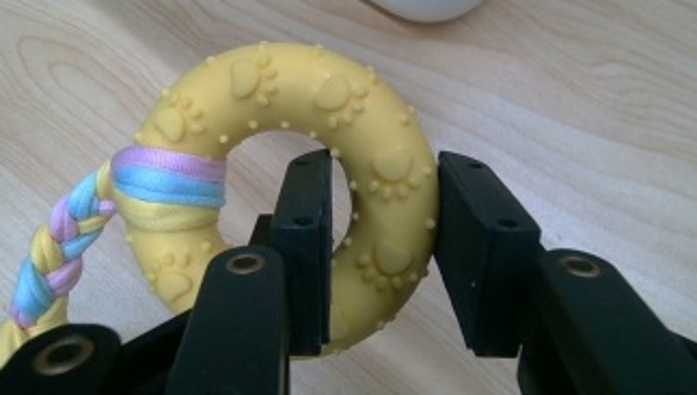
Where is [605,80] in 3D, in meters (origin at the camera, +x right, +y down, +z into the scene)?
(0.115, -0.052, 0.207)

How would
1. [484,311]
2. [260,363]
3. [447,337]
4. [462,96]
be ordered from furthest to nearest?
1. [462,96]
2. [447,337]
3. [484,311]
4. [260,363]

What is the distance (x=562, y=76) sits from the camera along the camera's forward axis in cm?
20.8

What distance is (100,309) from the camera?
0.619ft

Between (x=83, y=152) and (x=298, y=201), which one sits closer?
(x=298, y=201)

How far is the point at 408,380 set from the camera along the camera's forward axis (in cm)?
18.0

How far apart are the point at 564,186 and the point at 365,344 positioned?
10.4 centimetres

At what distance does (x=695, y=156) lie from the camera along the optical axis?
19.9cm

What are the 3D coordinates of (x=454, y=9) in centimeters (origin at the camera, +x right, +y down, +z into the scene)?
(4.5, -7.9, 19.4)

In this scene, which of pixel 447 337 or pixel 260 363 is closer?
pixel 260 363

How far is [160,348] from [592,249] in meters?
0.176

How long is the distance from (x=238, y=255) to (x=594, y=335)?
51 mm

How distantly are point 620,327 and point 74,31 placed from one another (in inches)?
9.64

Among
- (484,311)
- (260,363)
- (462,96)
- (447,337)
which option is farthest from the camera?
(462,96)

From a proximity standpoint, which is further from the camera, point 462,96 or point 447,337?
point 462,96

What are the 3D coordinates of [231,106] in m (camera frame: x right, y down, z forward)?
(-0.023, -0.018, 0.093)

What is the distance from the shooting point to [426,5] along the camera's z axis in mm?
192

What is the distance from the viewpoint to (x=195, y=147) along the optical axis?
95 millimetres

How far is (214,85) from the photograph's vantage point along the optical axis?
0.092 meters

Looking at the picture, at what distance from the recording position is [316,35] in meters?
0.214

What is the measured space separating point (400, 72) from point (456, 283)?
141mm

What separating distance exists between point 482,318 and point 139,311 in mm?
154

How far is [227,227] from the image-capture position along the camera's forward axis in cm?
19.4
